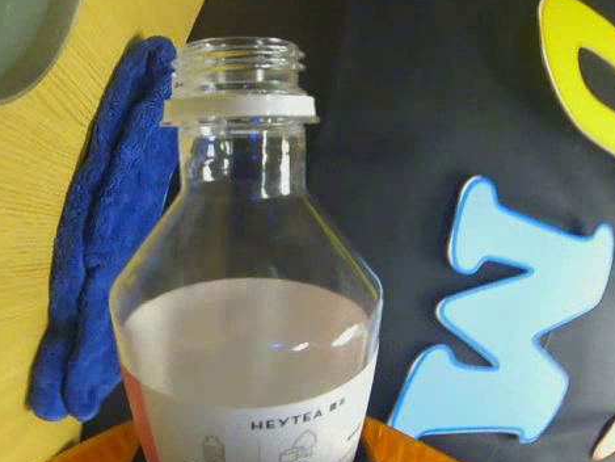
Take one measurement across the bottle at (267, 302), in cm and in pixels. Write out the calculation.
Actual span ≈ 5.8 cm
Edge pixels: (116, 333), (378, 281)
Span in pixels = √((378 − 116)² + (333 − 281)²) = 267 px
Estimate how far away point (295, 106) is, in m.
0.082
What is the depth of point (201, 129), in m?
0.082
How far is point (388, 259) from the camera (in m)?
0.454
